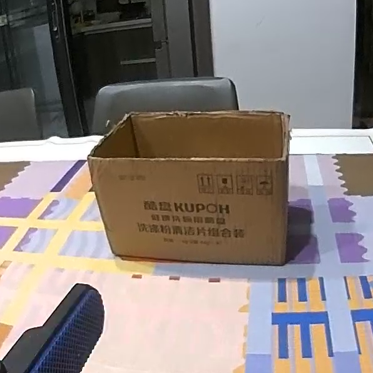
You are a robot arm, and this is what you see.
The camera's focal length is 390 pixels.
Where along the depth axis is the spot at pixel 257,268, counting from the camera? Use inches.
18.3
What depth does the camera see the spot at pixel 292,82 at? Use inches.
59.4
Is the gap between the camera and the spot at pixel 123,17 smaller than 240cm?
no
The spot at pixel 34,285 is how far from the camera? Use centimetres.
48.4
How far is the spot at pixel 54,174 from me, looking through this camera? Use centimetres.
78.0
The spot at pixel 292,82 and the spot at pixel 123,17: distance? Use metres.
2.678
